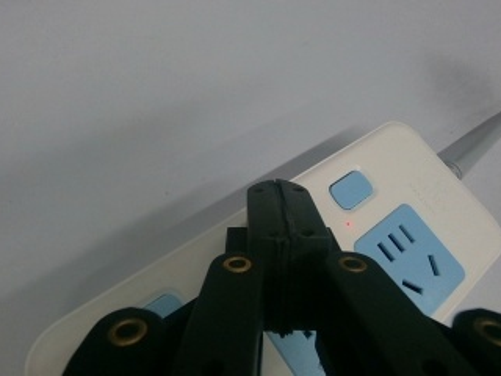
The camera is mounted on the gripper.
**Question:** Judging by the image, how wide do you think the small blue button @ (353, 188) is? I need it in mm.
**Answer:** 12 mm.

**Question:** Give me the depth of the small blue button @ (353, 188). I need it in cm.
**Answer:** 12.9 cm.

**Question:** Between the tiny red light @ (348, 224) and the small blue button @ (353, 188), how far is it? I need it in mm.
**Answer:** 15 mm.

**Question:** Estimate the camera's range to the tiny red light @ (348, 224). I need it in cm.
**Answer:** 12.2 cm.

